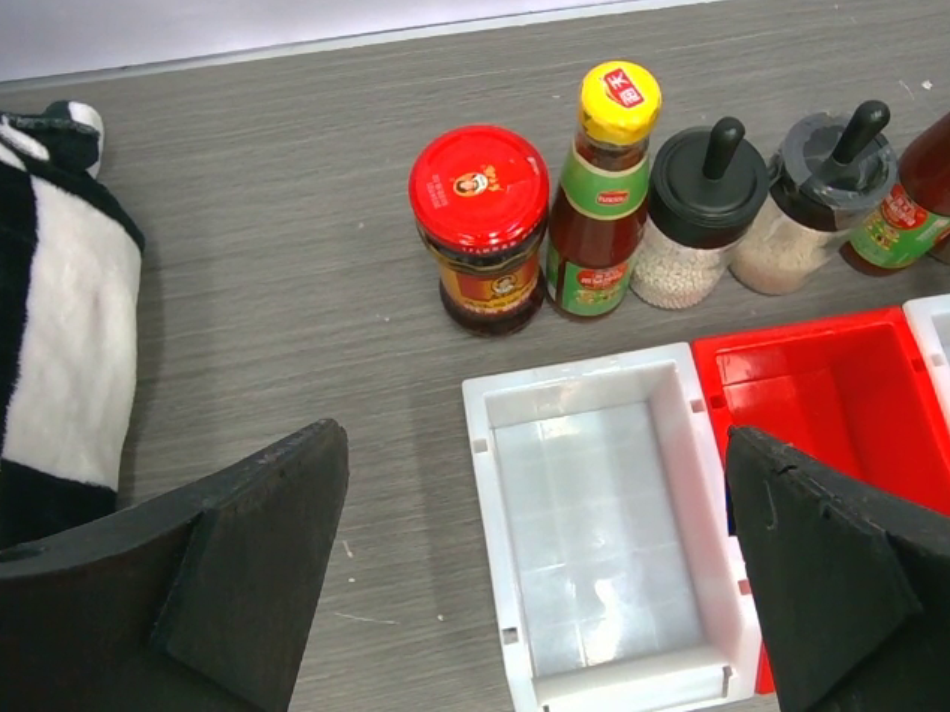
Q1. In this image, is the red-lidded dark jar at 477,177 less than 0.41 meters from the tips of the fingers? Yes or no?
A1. yes

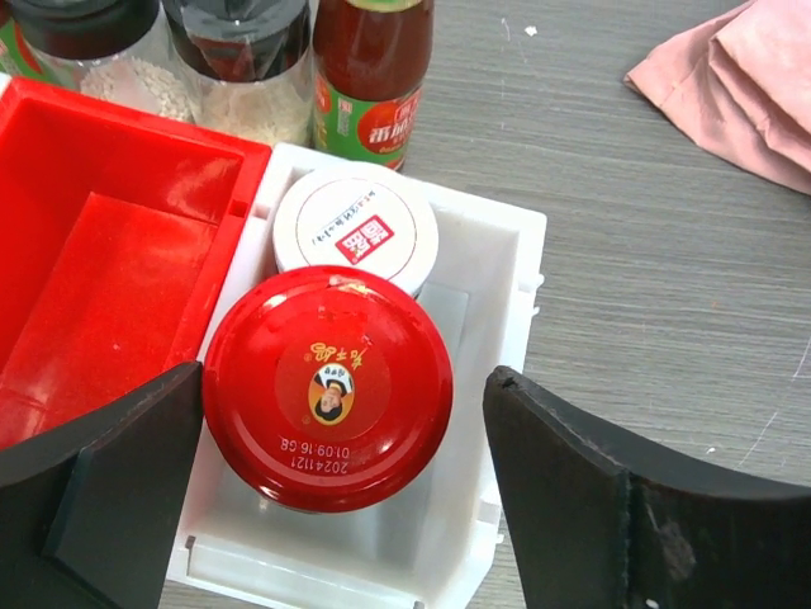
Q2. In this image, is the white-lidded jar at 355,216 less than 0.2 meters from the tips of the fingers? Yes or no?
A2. yes

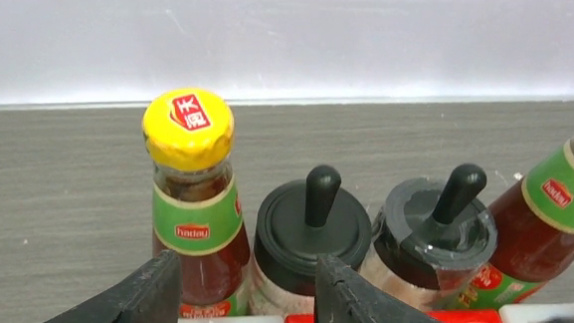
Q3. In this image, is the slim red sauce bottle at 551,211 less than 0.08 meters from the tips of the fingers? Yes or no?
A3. no

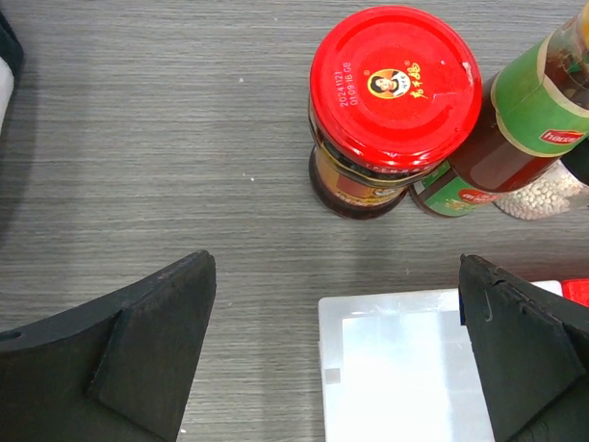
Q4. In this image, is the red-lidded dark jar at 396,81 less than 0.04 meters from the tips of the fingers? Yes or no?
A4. no

